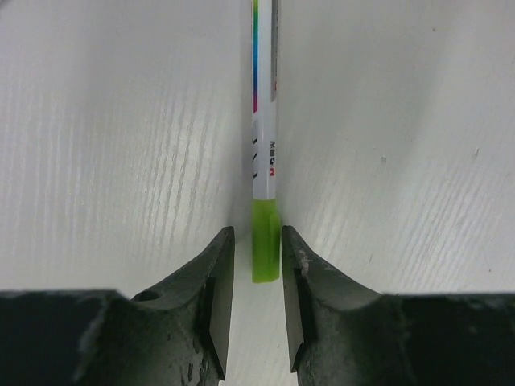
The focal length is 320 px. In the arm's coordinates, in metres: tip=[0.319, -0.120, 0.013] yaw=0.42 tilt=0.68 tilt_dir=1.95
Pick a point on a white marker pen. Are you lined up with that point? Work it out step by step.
White marker pen: at (265, 121)
Spot straight below the gripper: (257, 232)
Gap right in the picture ≈ 0.003 m
Gap up in the picture ≈ 0.051 m
Picture right, in the arm's axes = (cos(yaw), sin(yaw)) = (cos(0.42), sin(0.42)) = (0.913, 0.408)
Picture up, in the arm's axes = (-sin(yaw), cos(yaw)) = (-0.408, 0.913)
Move = gap right × picture right + gap up × picture up = 0.003 × (0.913, 0.408) + 0.051 × (-0.408, 0.913) = (-0.018, 0.048) m
Goal = tip + move = (0.319, -0.120) + (-0.018, 0.048) = (0.301, -0.072) m
Length of the move = √((-0.018)² + 0.048²) = 0.051 m
Lined up (within 0.02 m)? 0.051 ≥ 0.02, so no
